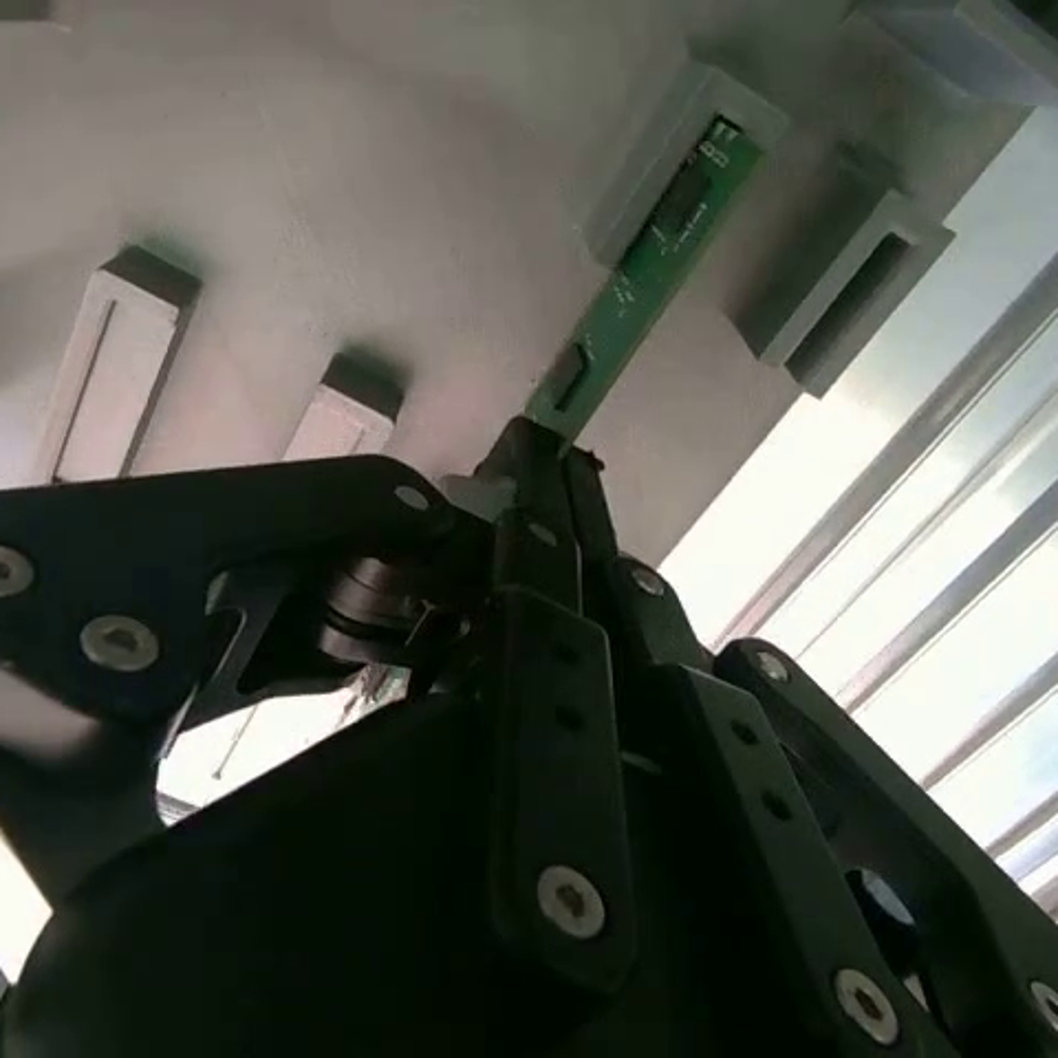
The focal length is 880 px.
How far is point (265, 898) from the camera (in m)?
0.063
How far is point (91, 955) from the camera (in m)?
0.054
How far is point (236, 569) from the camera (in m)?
0.093
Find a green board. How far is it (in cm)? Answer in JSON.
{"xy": [657, 263], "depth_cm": 15.3}
